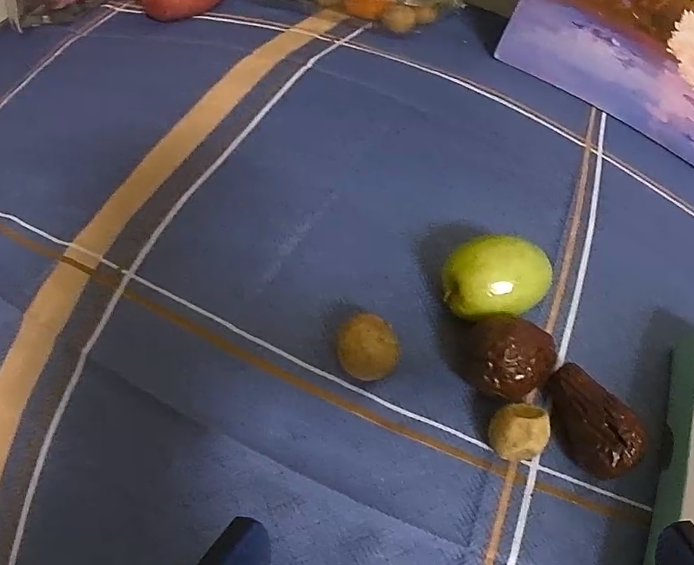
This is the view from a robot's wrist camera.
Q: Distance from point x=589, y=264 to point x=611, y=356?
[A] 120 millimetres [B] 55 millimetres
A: [B] 55 millimetres
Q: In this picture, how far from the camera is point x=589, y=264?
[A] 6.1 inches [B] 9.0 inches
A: [B] 9.0 inches
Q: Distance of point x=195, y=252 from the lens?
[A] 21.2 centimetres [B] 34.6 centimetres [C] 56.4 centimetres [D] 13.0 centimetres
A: [A] 21.2 centimetres
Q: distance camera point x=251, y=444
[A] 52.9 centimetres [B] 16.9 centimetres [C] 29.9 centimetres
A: [B] 16.9 centimetres
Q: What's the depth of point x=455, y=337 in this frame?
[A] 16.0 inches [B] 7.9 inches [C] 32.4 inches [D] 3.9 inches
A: [B] 7.9 inches
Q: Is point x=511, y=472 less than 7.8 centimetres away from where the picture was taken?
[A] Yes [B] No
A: [B] No
